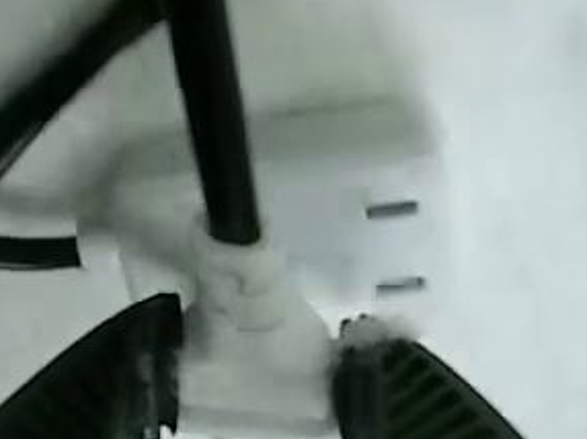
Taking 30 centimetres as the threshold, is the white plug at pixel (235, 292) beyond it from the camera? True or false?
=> false
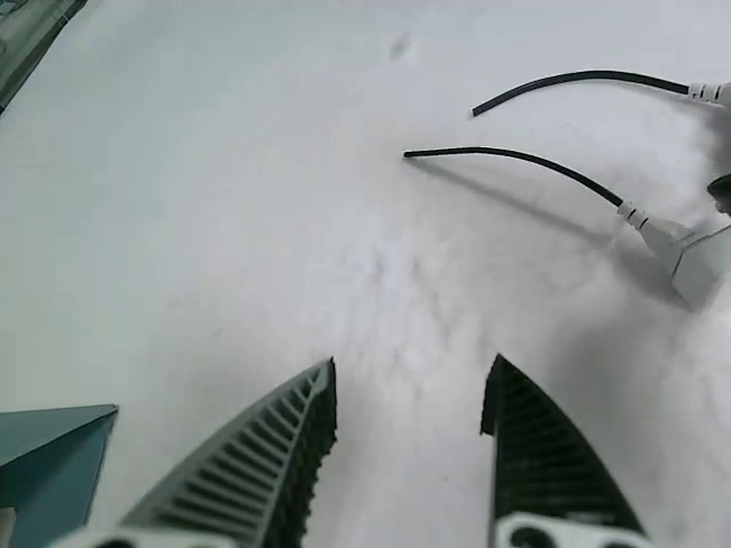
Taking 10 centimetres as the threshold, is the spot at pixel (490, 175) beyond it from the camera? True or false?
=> true
